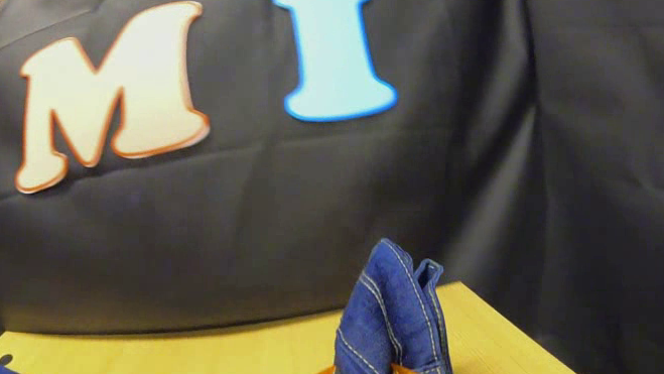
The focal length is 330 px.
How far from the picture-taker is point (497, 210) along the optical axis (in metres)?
0.542

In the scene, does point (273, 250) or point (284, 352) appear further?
point (273, 250)

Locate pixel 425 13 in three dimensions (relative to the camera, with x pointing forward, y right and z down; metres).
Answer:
(0.461, 0.148, -0.345)

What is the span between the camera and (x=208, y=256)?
18.08 inches

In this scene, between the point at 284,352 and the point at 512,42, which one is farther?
the point at 512,42

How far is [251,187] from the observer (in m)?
0.460

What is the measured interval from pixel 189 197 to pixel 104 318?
12.74 inches

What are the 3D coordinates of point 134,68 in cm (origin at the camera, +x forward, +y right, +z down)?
(41.1, -31.9, -22.6)

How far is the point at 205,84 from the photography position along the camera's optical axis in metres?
0.438

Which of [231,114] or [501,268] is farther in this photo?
[501,268]

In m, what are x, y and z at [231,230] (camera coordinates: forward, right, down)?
(0.461, -0.152, 0.070)

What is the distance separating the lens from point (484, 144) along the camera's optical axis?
51.2cm

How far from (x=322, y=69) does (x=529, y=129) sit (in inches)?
16.14

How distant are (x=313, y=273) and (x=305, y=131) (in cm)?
24.1

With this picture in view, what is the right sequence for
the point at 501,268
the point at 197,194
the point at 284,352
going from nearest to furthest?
the point at 284,352 < the point at 197,194 < the point at 501,268

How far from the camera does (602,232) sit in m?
0.442

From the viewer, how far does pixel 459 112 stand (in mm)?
489

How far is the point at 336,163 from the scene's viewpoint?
1.483ft

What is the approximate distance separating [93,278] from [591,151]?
3.071ft

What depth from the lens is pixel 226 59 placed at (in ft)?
1.452

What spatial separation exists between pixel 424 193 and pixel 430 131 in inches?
4.34

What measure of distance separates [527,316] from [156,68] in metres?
0.948

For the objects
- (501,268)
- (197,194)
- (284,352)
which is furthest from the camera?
(501,268)
